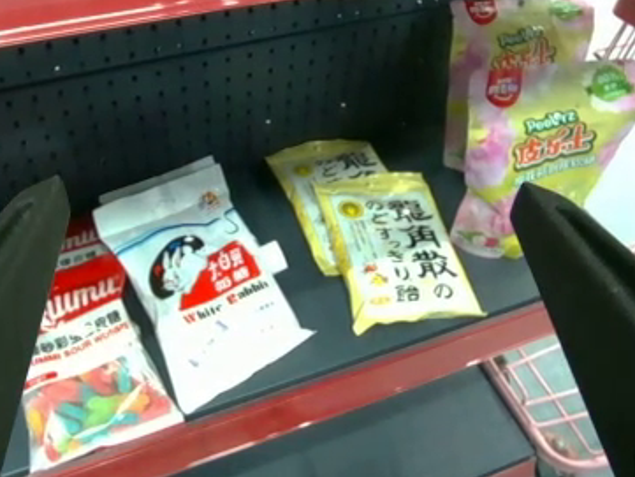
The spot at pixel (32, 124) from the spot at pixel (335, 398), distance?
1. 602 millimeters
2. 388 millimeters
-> 2. 388 millimeters
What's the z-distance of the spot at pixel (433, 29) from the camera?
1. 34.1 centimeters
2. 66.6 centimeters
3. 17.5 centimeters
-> 2. 66.6 centimeters
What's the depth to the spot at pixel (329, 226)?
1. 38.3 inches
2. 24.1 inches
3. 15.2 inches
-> 2. 24.1 inches
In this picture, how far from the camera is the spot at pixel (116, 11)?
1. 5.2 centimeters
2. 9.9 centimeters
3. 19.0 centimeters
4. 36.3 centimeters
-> 3. 19.0 centimeters
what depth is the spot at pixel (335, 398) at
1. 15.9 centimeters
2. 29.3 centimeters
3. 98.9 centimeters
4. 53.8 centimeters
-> 4. 53.8 centimeters
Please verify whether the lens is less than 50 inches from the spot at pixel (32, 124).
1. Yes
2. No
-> 1. Yes
